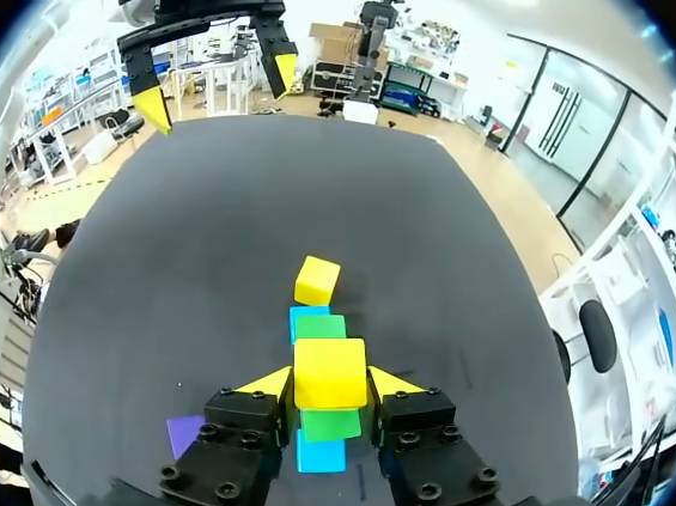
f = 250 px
For a two-finger grasp, how wide is the yellow cube at [329, 365] (cm)?
2.9cm
Tell me the distance from the viewpoint to the yellow cube at [329, 365]. In cm, please.
10.0cm
Depth estimate for the green cube at [322, 425], please. In cm, please.
11.6cm
